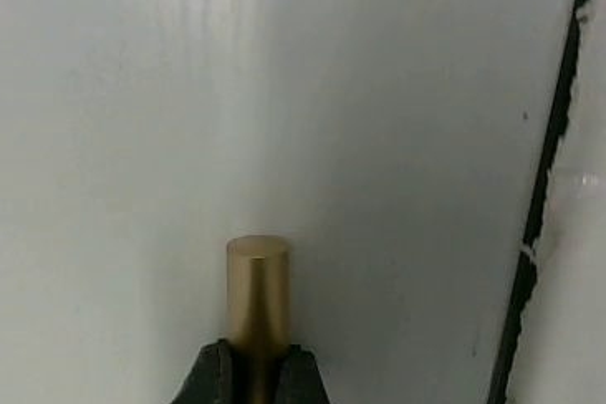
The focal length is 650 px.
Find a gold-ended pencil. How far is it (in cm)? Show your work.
Position in the image: (257, 295)
Edges: (227, 329), (288, 329)
Apparent size = 288 - 227 = 61 px
True size ~ 1.3 cm
Depth = focal length * true size / apparent size = 650 * 1.3 / 61 = 13.9 cm
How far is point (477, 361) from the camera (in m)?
0.15
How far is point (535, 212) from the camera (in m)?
0.14
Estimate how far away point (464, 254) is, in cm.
13.9
